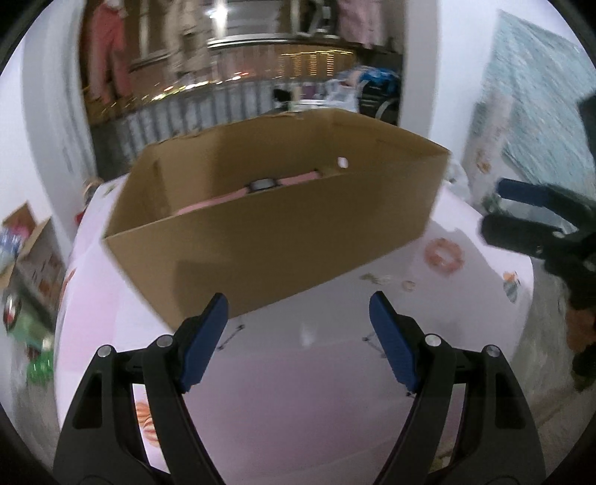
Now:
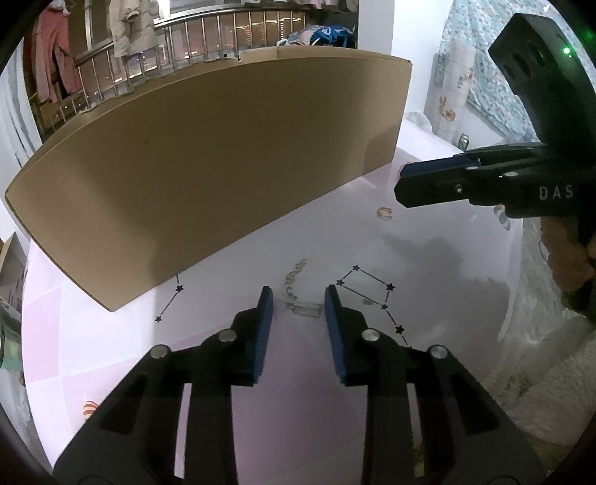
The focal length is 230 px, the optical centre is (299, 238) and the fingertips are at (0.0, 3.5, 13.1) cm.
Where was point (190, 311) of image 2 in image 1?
[249, 345]
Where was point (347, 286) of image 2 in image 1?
[370, 342]
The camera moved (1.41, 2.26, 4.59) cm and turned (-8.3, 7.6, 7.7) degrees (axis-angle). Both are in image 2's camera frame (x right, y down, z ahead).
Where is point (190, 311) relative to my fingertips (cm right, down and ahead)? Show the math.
Same point in image 1: (249, 345)
Lens distortion: too large to triangulate
Depth ≈ 12.2 cm
Right of the camera ≈ -6.6 cm
Down from the camera ≈ 4.4 cm
Offset = (right, down, depth) - fingertips = (-6.6, 4.4, 12.2) - (0.0, 3.5, 13.1) = (-6.6, 0.9, -0.9) cm
Would closing now pinch that exact spot? no
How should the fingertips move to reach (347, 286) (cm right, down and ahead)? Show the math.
Same point in image 1: (370, 342)
Lens distortion: too large to triangulate
Depth ≈ 13.2 cm
Right of the camera = (x - centre x) * depth / focal length = (347 - 299) * 13.2 / 230 = 2.8 cm
Down from the camera = (y - centre y) * depth / focal length = (286 - 238) * 13.2 / 230 = 2.8 cm
Offset = (right, down, depth) - fingertips = (2.8, 2.8, 13.2) - (0.0, 3.5, 13.1) = (2.8, -0.7, 0.1) cm
Would closing now pinch that exact spot? maybe
